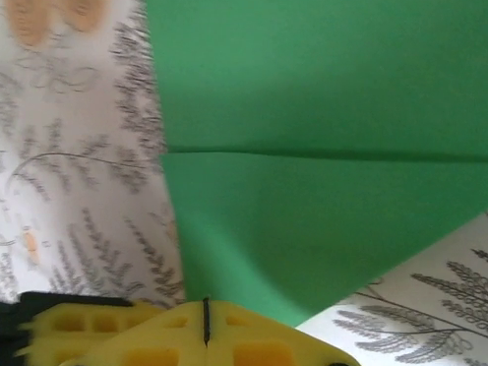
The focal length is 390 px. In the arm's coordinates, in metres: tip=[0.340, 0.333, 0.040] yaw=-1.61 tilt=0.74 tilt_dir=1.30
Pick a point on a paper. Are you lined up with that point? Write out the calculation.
Paper: pixel (346, 86)
Where the gripper would land if lowered straight down: (261, 278)
Error right in the image: about 0.020 m
Error up in the image: about 0.055 m
Image right, in the arm's axes = (cos(yaw), sin(yaw)) = (cos(-1.61), sin(-1.61)) = (-0.039, -0.999)
Image up, in the arm's axes = (-sin(yaw), cos(yaw)) = (0.999, -0.039)
Move = error right * image right + error up * image up = 0.020 * (-0.039, -0.999) + 0.055 * (0.999, -0.039) = (0.054, -0.022) m
New position = tip + move = (0.340, 0.333) + (0.054, -0.022) = (0.394, 0.311) m
Length of the move = sqrt(0.054^2 + (-0.022)^2) = 0.058 m
Lined up (within 0.02 m)? 0.058 >= 0.02, so no
